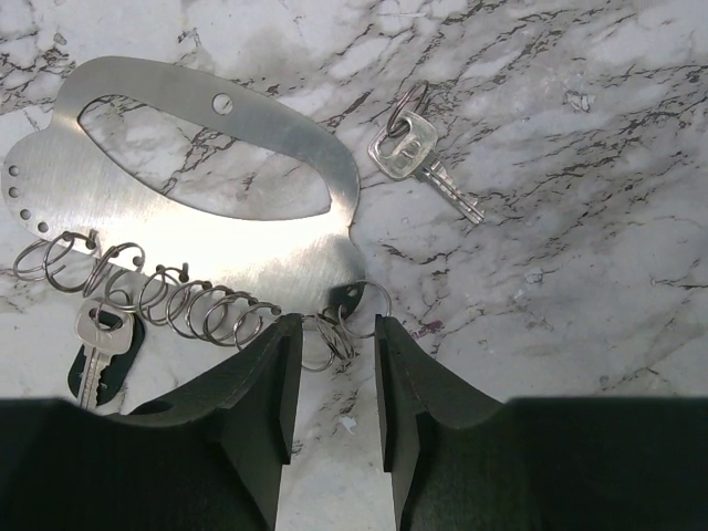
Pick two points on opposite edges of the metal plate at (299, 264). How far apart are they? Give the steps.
True size ≈ 12.9 cm
Opposite edges: (38, 132), (349, 223)
Apparent size = sqrt((349 - 38)^2 + (223 - 132)^2) = 324 px
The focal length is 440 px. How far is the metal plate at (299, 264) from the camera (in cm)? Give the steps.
Depth = focal length * true size / apparent size = 440 * 12.9 / 324 = 17.5 cm
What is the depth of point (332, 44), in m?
0.162
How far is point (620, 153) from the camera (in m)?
0.167
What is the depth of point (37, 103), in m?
0.168
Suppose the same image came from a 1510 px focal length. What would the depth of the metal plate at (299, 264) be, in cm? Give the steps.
Depth = focal length * true size / apparent size = 1510 * 12.9 / 324 = 60.1 cm
